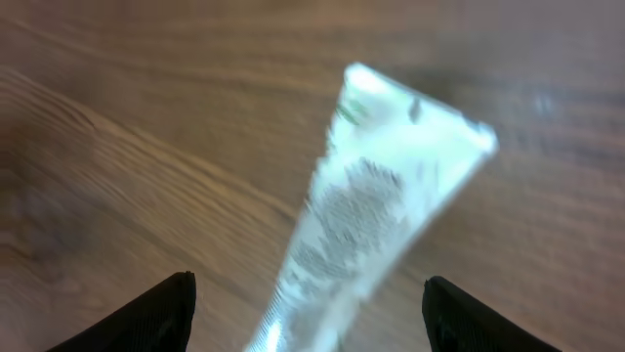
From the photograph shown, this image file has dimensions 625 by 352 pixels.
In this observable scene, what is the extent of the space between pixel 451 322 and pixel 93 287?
31.7 centimetres

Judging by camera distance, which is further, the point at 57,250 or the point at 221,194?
the point at 57,250

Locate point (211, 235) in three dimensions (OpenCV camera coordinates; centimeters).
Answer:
(-7.1, 4.3, 22.7)

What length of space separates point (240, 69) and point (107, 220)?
0.579 feet

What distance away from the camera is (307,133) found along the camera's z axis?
0.627ft

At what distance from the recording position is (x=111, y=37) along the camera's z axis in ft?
0.782

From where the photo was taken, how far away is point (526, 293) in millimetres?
159

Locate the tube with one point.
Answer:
(371,204)

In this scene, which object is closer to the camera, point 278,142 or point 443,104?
point 443,104

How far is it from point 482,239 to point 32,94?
1.222 feet

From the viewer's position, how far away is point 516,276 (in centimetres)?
16.0

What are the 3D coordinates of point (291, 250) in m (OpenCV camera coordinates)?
(-0.011, 0.048, 0.201)

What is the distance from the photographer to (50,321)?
0.315 meters

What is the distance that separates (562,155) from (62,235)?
381 millimetres

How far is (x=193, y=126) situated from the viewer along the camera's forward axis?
0.725ft

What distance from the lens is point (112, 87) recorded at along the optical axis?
9.62 inches

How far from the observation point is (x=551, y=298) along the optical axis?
0.155 metres

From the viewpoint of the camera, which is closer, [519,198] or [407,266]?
[519,198]
